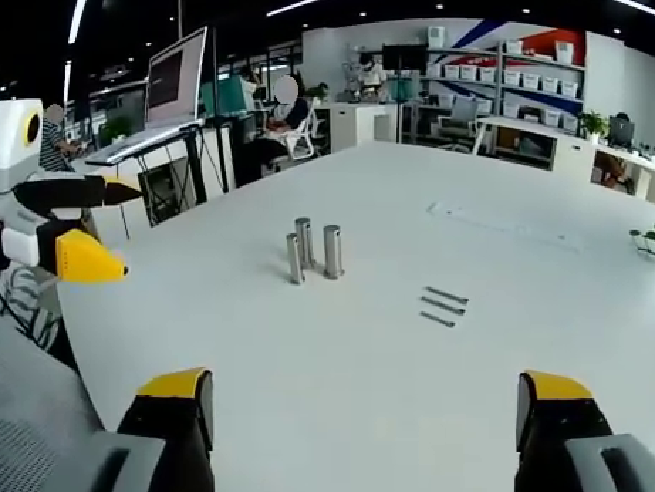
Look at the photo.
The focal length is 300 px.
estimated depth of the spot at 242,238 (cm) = 47.6
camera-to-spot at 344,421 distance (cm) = 20.2
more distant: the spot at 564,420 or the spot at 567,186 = spot at 567,186
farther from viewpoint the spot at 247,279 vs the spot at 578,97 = spot at 578,97
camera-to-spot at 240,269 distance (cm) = 39.4
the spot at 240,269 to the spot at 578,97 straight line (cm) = 541.0
